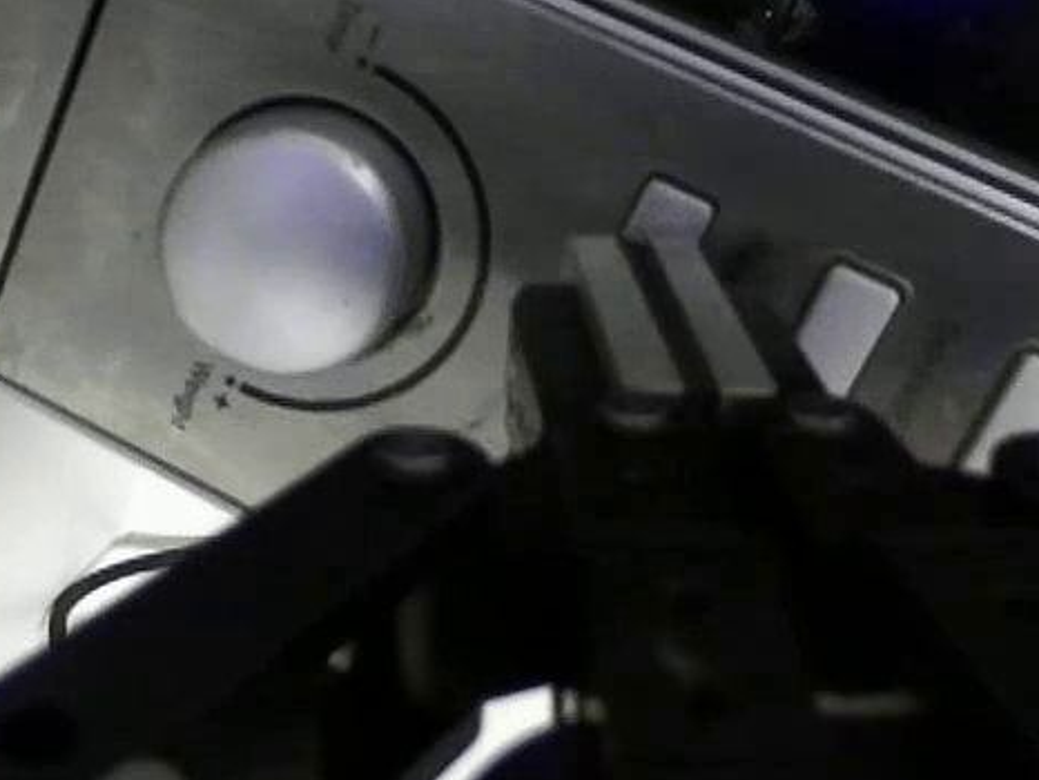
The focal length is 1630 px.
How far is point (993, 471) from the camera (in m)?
0.133
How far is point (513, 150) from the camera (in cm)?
18.9
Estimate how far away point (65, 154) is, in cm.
20.8
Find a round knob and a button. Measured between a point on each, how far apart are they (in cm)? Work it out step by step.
Round knob: pixel (297, 239), depth ≈ 18.9 cm
Button: pixel (669, 208), depth ≈ 18.4 cm
Offset in the image plane ≈ 4.2 cm
Depth offset = 18.9 - 18.4 = 0.5 cm
Total distance = √(offset in the image plane² + depth offset²) = √(4.2² + 0.5²) = 4.2 cm
